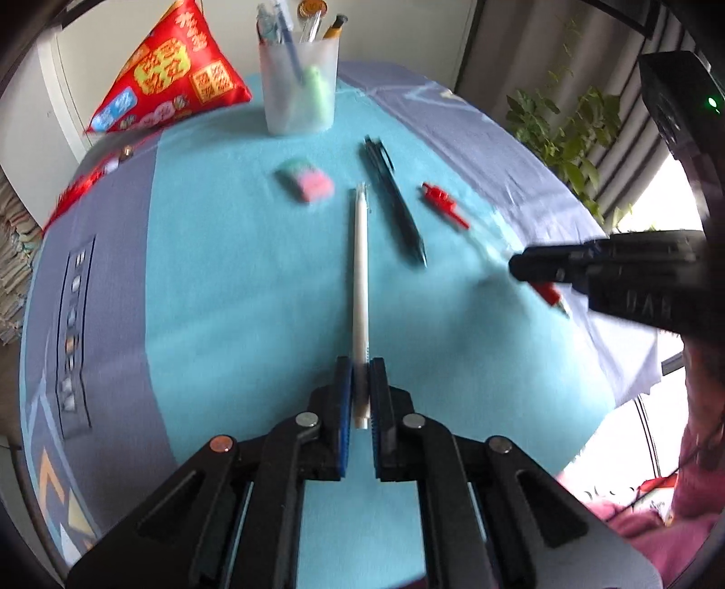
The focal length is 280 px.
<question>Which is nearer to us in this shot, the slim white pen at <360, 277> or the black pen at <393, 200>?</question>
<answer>slim white pen</answer>
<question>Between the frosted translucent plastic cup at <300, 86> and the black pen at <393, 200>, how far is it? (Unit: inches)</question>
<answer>5.1</answer>
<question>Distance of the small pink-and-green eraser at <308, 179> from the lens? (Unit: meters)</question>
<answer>0.176</answer>
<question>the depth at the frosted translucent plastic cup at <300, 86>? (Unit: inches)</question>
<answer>7.0</answer>
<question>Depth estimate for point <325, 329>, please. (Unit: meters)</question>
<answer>0.137</answer>
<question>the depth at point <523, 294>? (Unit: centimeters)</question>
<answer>15.9</answer>
